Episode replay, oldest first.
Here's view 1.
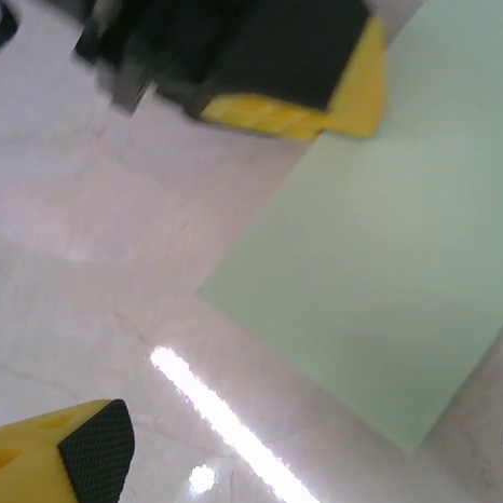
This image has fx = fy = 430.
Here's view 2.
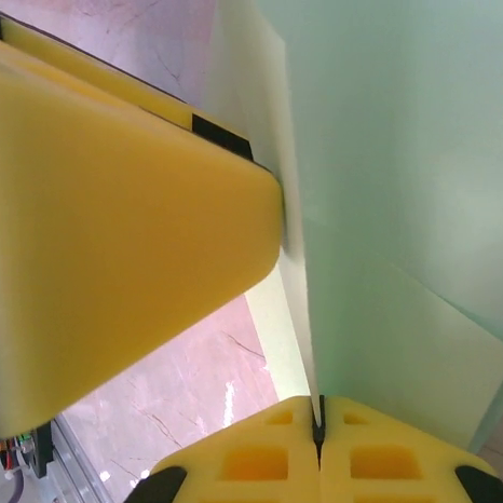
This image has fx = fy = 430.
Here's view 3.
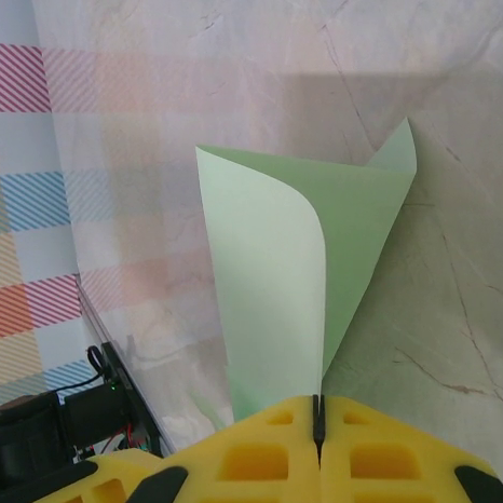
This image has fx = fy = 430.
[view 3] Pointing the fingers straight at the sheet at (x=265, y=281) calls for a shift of 0.018 metres left and 0.002 metres up.
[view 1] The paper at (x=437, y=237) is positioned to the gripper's right.
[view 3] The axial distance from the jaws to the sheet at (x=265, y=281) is 0.059 metres.
